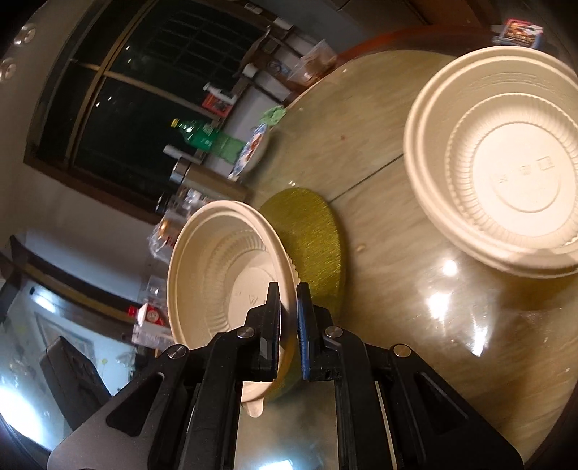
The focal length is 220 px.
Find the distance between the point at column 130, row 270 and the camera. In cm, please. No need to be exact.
157 cm.
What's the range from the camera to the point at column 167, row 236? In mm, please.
496 mm.
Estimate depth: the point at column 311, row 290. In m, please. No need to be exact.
0.22 m.
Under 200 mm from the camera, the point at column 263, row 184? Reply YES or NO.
NO.
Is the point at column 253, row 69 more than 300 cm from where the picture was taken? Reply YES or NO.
NO.
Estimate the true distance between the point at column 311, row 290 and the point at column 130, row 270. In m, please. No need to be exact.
1.94 m.
